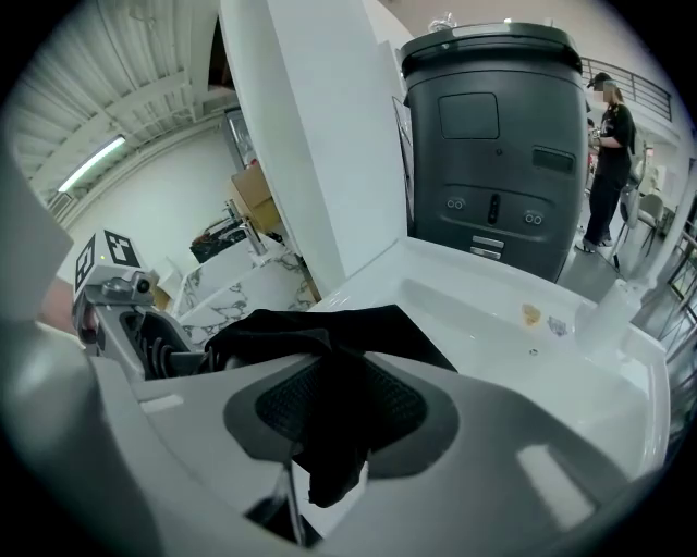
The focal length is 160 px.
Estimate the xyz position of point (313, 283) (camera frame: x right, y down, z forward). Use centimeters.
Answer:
(-12.3, 3.1, 62.6)

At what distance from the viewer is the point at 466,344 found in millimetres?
241

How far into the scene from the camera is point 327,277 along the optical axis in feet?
1.45

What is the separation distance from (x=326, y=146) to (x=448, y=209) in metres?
0.44

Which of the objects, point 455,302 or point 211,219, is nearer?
point 455,302

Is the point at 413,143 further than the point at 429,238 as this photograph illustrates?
No

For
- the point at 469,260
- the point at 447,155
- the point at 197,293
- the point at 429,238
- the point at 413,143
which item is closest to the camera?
the point at 469,260

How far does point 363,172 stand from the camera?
28.3cm

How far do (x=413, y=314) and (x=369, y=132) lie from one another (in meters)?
0.37

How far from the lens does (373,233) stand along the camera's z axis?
35.9 centimetres

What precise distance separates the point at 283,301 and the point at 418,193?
0.61 m

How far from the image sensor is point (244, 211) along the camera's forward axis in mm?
1201

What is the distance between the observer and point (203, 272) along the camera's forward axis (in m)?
0.68

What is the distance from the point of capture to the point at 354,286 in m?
0.33

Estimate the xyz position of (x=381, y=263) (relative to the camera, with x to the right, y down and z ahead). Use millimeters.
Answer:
(83, -27, 369)

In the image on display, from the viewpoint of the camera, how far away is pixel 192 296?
59.4cm

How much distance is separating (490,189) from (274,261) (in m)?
0.67

